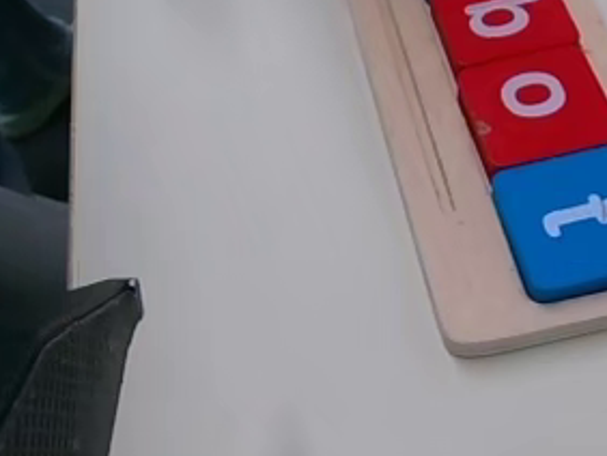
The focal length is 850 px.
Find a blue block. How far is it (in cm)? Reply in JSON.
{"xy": [584, 224], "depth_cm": 17.6}
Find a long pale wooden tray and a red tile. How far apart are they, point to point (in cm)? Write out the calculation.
Long pale wooden tray: pixel (485, 312), depth ≈ 17.8 cm
Red tile: pixel (537, 106), depth ≈ 19.4 cm
Difference in the image plane ≈ 4.8 cm
Depth difference = 19.4 - 17.8 = 1.6 cm
Total distance = sqrt(difference in the image plane^2 + depth difference^2) = sqrt(4.8^2 + 1.6^2) = 5.1 cm
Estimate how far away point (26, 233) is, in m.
0.400
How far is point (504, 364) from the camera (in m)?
0.178
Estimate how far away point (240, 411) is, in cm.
17.8
